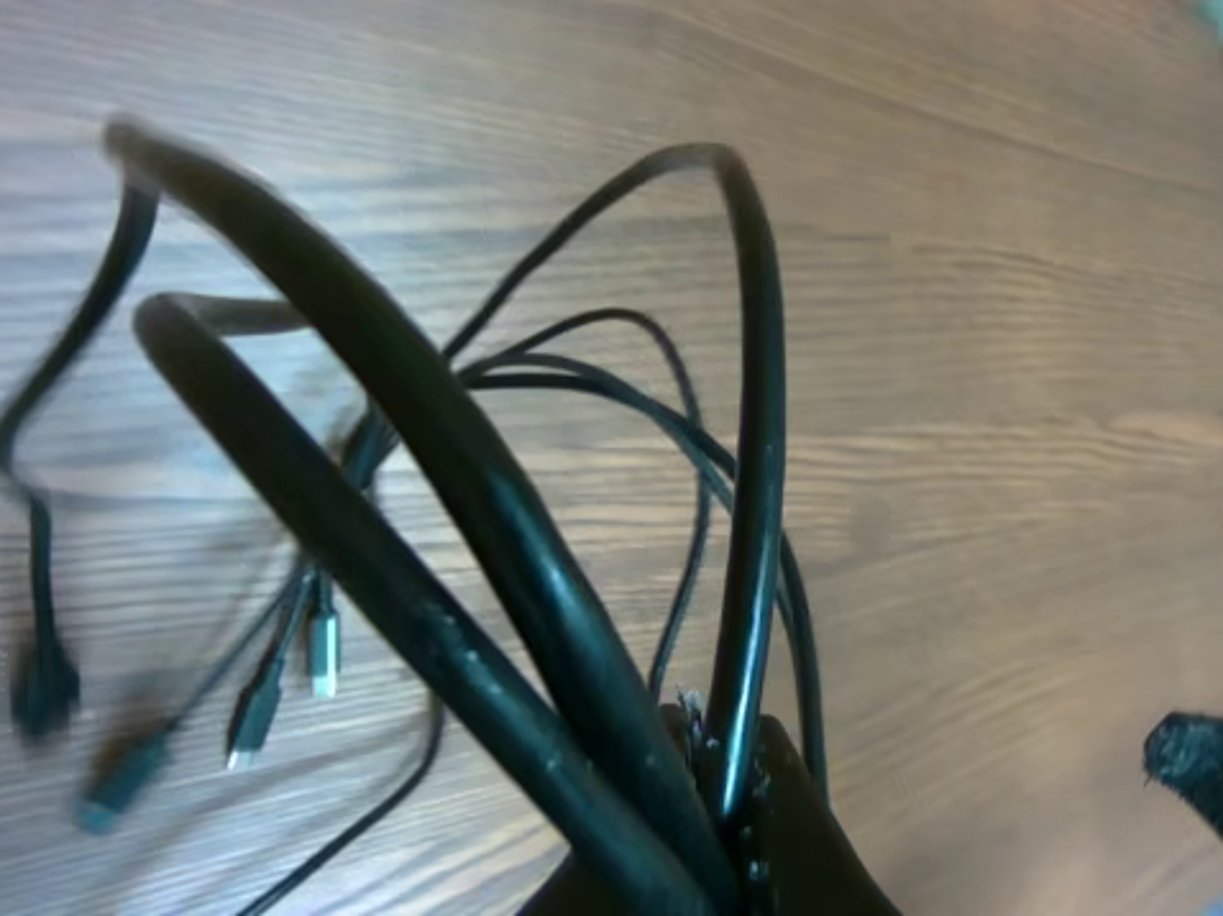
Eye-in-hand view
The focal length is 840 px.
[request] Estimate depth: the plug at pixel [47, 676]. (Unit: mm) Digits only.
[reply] 273
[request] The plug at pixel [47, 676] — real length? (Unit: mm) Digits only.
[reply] 32
